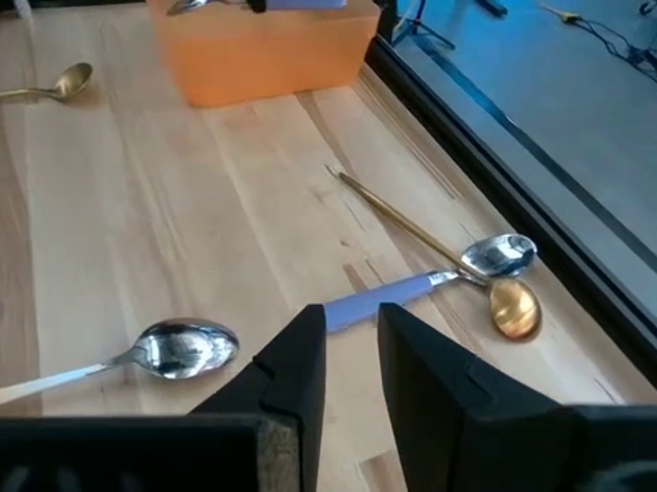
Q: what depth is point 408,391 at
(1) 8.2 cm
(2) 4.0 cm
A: 1
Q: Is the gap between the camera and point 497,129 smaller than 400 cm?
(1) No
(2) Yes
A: 2
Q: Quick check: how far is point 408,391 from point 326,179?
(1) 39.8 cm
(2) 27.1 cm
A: 2
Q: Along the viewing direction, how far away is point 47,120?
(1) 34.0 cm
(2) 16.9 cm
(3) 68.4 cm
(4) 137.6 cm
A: 1
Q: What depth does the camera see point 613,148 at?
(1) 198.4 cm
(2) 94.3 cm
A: 1
